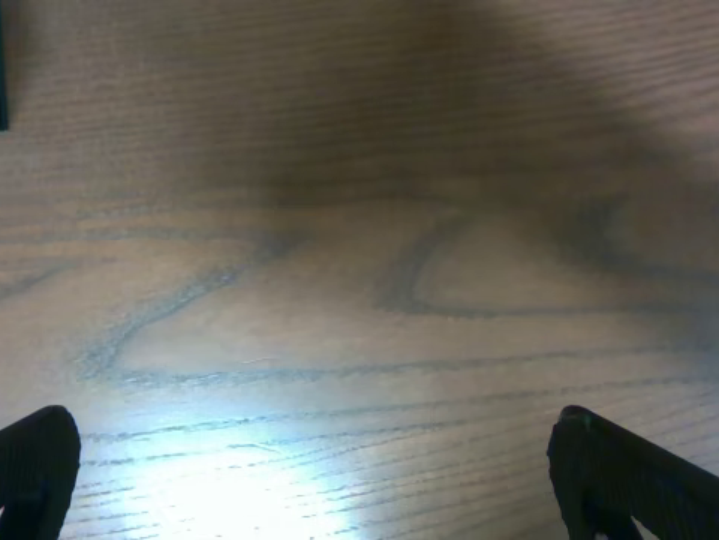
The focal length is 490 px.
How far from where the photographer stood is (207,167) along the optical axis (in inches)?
8.71

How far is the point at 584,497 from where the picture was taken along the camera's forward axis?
3.52 inches

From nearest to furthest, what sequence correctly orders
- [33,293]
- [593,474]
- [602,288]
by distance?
1. [593,474]
2. [33,293]
3. [602,288]

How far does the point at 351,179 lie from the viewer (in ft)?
0.757

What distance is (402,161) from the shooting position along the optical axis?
0.771 feet

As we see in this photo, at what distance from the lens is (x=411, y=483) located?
226mm

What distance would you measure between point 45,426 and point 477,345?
190 millimetres

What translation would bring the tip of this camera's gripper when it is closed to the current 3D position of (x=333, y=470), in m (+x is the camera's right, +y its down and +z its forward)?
(-0.003, 0.057, 0.127)

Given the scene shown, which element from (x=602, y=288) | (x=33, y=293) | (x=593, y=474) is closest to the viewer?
(x=593, y=474)

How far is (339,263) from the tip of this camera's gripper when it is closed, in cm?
13.8

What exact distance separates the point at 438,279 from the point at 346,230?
4.9 cm

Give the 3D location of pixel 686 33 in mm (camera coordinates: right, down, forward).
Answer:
(164, -119, 260)

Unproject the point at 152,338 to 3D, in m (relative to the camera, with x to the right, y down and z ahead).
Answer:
(-0.094, 0.031, 0.213)

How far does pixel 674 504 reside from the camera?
0.069m

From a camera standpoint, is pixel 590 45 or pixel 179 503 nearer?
pixel 179 503

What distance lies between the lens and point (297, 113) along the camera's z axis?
22.9cm

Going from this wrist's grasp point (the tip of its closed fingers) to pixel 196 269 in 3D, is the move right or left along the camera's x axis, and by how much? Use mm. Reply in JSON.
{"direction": "left", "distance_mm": 65}

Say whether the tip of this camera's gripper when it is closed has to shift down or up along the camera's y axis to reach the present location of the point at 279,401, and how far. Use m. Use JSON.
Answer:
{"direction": "down", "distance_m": 0.025}

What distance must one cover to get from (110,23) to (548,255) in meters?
0.237

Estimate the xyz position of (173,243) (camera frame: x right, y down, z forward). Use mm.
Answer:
(-86, -12, 217)

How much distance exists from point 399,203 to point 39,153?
0.169m

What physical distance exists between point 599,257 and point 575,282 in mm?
18

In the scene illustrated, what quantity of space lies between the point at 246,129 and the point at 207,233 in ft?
0.171

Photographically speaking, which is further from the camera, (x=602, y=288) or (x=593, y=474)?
(x=602, y=288)

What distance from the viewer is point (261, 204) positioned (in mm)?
224

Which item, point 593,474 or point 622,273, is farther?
point 622,273

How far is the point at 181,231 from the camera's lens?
218 millimetres
